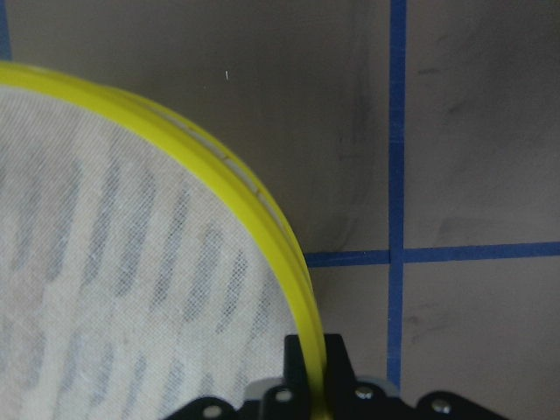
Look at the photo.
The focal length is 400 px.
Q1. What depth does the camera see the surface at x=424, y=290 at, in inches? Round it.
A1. About 11 in

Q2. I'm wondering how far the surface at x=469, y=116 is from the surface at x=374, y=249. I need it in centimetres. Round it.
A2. About 11 cm

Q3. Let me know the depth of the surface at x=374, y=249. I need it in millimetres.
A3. About 272 mm

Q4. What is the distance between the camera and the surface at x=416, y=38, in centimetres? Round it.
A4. About 25 cm

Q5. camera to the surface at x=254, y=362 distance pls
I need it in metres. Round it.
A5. About 0.17 m

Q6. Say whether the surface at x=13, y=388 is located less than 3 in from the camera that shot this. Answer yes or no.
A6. No

